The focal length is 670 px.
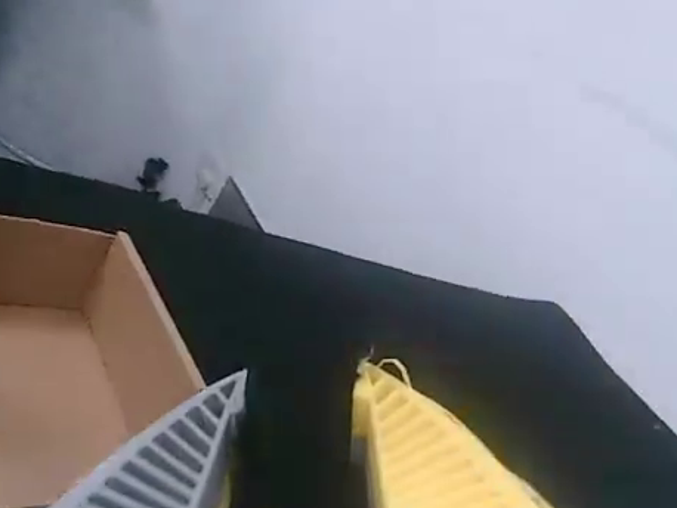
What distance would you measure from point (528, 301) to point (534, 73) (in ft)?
0.993

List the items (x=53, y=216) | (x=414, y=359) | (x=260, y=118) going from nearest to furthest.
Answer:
(x=53, y=216) < (x=414, y=359) < (x=260, y=118)

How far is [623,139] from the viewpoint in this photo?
2.598 ft

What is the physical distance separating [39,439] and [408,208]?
794mm

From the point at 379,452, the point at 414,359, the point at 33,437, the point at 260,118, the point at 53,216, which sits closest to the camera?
the point at 379,452

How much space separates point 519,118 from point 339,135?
1.167ft

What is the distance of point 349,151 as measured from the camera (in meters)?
1.137

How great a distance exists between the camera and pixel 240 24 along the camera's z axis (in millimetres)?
1374

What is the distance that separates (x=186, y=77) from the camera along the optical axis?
59.64 inches

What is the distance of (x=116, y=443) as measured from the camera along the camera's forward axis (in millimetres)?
303

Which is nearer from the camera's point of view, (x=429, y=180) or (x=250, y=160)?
(x=429, y=180)

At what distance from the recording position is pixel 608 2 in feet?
2.677

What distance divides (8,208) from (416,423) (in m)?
0.382

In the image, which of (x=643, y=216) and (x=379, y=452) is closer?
(x=379, y=452)

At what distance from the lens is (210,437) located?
10.7cm

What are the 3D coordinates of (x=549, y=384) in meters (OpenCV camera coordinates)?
(0.199, 0.123, 0.637)

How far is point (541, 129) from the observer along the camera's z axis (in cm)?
87.2

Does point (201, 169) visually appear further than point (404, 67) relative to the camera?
Yes

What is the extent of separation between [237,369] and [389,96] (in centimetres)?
76.6

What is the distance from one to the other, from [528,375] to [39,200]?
1.457 feet

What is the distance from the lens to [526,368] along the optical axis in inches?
25.17

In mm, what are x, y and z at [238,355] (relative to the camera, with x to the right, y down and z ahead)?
(-61, 62, 408)

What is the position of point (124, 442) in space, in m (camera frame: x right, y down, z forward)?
(-0.098, 0.087, 0.306)
